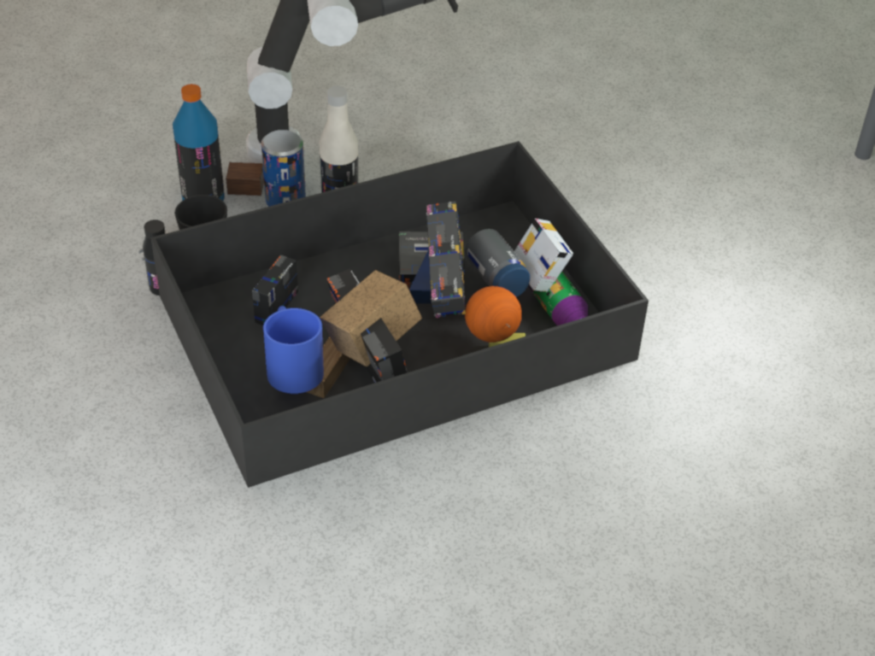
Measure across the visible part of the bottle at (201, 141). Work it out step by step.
Real span: about 6.7 cm
Endpoints: (175, 145), (218, 140)
Span in the image = sqrt((218 - 175)^2 + (145 - 140)^2) = 43 px
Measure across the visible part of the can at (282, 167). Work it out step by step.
Real span: about 6.3 cm
Endpoints: (263, 169), (303, 166)
Span in the image = sqrt((303 - 263)^2 + (169 - 166)^2) = 40 px
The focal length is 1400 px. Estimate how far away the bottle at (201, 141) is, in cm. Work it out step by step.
Distance = focal length * real span / span in the image = 1400 * 6.7 / 43 = 218.1 cm
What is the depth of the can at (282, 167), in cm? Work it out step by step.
Distance = focal length * real span / span in the image = 1400 * 6.3 / 40 = 220.5 cm
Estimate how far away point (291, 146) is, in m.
2.18
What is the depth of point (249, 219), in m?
2.07
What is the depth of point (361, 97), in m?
2.49
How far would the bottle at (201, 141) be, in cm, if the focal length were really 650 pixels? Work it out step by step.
Distance = focal length * real span / span in the image = 650 * 6.7 / 43 = 101.3 cm
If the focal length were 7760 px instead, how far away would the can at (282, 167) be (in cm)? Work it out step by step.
Distance = focal length * real span / span in the image = 7760 * 6.3 / 40 = 1222.2 cm
